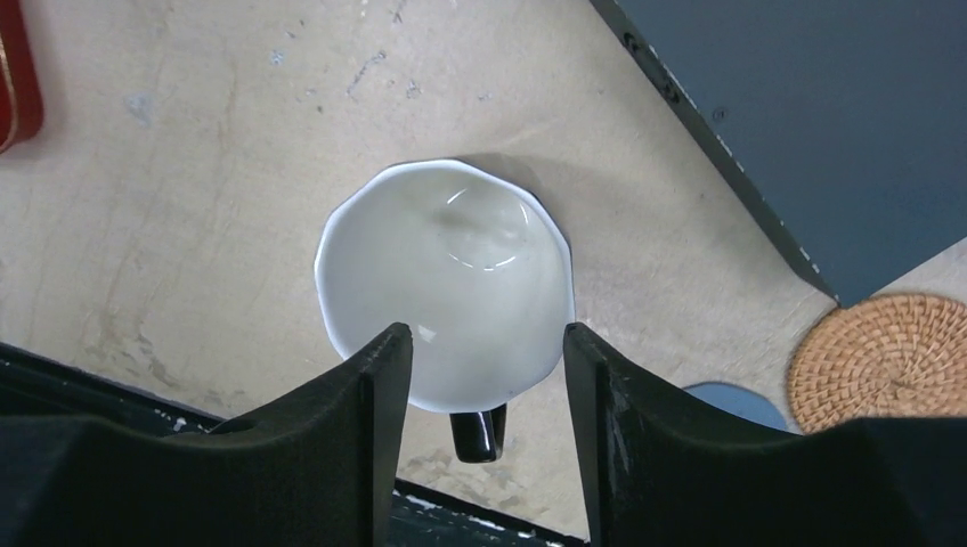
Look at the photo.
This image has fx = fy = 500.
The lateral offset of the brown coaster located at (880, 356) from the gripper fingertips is 20 centimeters right.
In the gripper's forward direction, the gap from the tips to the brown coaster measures 5 centimeters.
